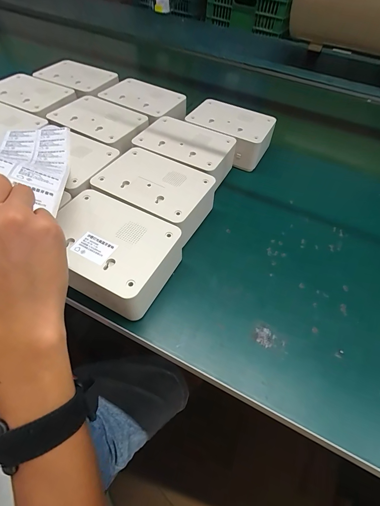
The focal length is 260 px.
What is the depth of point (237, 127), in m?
0.443
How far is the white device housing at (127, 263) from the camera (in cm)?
29.5
